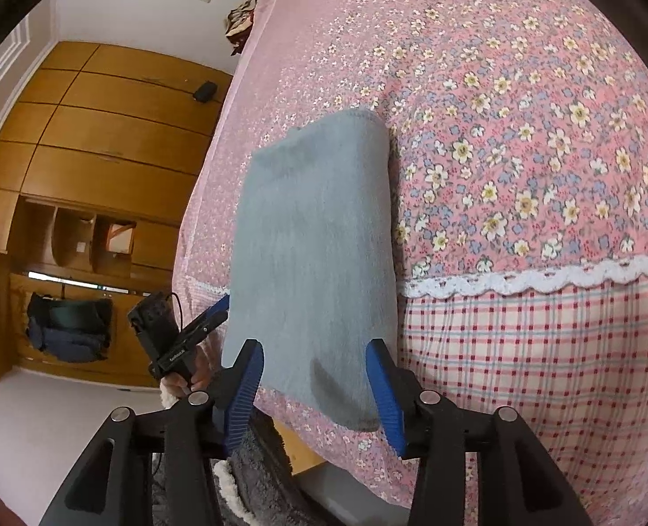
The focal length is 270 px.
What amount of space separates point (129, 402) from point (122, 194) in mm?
2323

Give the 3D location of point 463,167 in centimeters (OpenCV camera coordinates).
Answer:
(8.5, -5.9, 14.2)

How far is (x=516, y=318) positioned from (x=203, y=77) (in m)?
3.176

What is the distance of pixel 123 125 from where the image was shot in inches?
65.89

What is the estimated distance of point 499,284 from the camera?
4.69 inches

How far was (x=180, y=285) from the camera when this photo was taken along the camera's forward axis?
0.731 meters

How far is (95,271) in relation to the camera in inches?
76.59

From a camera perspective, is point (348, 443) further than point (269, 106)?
No

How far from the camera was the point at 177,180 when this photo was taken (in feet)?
6.717

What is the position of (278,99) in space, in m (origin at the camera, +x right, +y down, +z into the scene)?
(-0.078, -0.289, 0.410)

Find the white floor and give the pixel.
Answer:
(50, 421)

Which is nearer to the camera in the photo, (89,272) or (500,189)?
(500,189)

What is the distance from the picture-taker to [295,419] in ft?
0.866

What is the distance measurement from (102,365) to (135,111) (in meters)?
2.672

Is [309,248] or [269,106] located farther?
[269,106]

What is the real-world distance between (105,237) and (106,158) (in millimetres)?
775

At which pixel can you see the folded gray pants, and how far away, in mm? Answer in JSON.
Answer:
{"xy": [316, 252], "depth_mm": 197}

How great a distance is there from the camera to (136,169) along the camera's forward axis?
5.892 ft

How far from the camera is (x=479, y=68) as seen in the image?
12.8 centimetres
